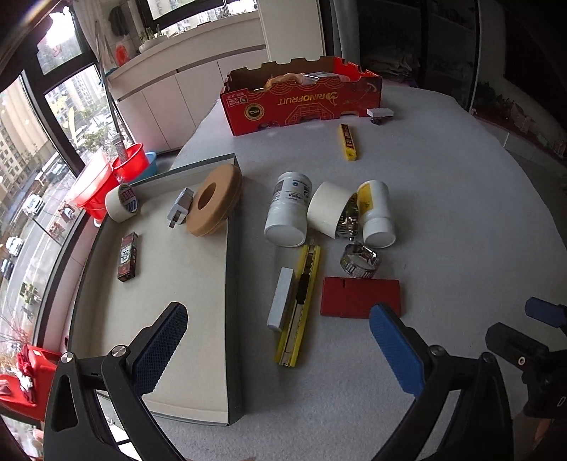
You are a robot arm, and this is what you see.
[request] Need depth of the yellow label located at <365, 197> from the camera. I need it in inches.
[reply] 7.6in
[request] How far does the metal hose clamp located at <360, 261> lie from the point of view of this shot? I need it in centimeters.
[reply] 17.4cm
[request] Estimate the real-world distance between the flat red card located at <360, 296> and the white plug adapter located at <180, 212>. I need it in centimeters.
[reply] 20.4cm
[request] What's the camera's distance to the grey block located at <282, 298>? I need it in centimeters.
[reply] 16.1cm
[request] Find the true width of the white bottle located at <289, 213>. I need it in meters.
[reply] 0.035m
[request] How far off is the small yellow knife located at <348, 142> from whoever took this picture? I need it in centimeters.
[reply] 28.5cm
